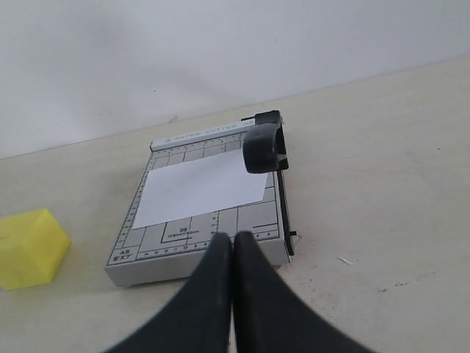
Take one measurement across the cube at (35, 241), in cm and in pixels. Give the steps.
True size ≈ 8.5 cm
Edge pixels: (35, 210), (35, 284)
Apparent size = 284 − 210 = 74 px
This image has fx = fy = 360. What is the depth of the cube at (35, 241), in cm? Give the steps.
Distance from the camera = focal length × true size ÷ apparent size = 360 × 8.5 ÷ 74 = 41.4 cm
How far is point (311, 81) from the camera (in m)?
0.615
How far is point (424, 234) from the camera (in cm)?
33.4
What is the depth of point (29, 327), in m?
0.373
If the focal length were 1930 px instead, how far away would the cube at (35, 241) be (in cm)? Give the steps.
Distance from the camera = focal length × true size ÷ apparent size = 1930 × 8.5 ÷ 74 = 221.7 cm
